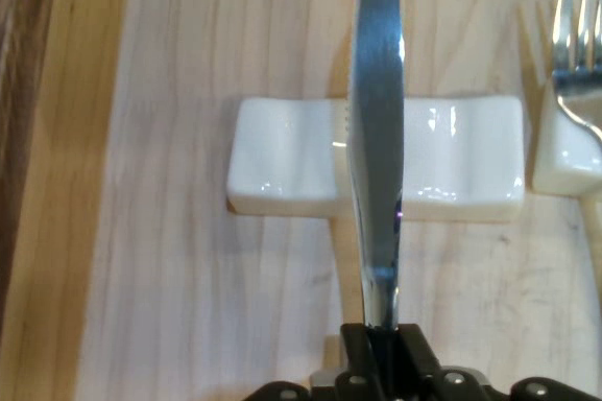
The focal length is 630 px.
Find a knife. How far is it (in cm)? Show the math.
Pixel: (376, 158)
Edges: (349, 164), (402, 165)
Size in pixels = √((402 - 349)² + (165 - 164)²) = 53 px
True size ≈ 1.4 cm
Depth = focal length × true size / size in pixels = 630 × 1.4 / 53 = 16.6 cm
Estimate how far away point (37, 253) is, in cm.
26.9
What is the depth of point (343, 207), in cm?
24.4
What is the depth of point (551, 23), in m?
0.255
